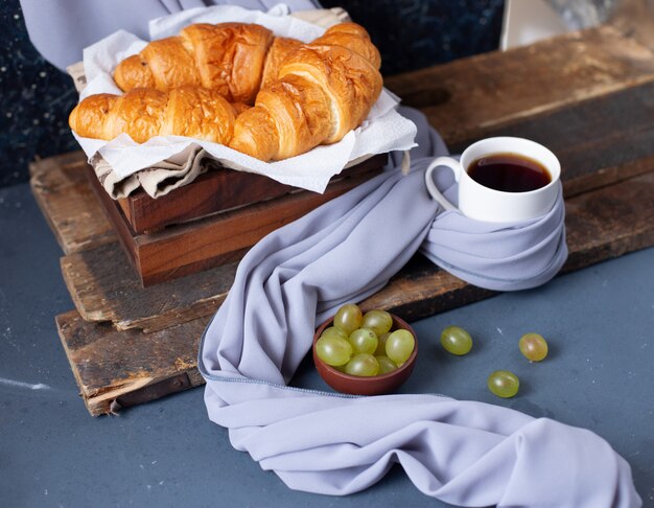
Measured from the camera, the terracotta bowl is 1043 millimetres away.
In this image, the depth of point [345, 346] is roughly 1048 millimetres.
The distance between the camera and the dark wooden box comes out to 1138 millimetres.
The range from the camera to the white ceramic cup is 1124 millimetres.
